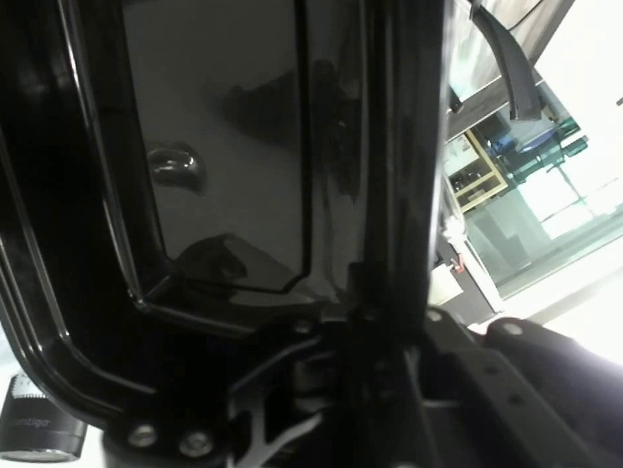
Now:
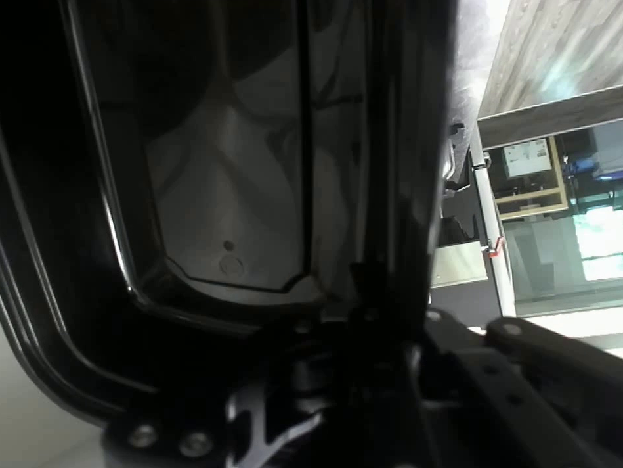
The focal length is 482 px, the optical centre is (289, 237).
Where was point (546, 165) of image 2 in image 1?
[474, 155]
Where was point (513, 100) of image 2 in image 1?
hidden
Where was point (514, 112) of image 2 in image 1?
hidden
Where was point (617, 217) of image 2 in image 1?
[554, 174]
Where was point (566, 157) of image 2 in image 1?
[488, 141]
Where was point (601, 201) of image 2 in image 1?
[533, 167]
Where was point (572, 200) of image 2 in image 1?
[509, 176]
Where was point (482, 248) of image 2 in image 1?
[451, 265]
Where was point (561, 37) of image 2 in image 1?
hidden
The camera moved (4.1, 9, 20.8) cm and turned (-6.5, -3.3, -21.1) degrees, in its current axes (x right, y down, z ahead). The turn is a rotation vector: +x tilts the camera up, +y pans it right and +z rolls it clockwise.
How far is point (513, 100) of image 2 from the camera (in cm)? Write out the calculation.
In image 1: hidden, so can't triangulate
Depth by eye ≈ 420.0 cm
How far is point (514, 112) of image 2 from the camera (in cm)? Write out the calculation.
In image 1: hidden, so can't triangulate
Depth by eye ≈ 459.4 cm
